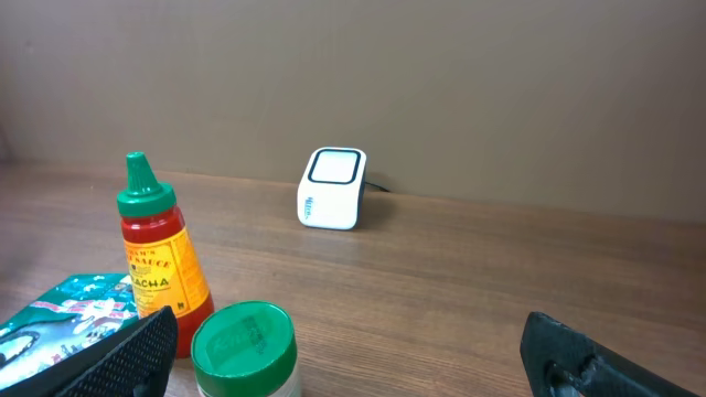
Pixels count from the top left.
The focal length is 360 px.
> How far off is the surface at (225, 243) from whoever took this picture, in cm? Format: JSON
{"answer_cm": 49.3}
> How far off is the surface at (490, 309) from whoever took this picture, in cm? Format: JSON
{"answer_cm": 37.1}
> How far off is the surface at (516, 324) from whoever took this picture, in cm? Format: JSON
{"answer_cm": 35.2}
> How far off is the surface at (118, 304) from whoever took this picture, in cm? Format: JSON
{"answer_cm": 35.5}
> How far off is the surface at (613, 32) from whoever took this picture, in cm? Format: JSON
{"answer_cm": 46.8}
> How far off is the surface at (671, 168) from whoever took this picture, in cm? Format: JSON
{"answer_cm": 51.5}
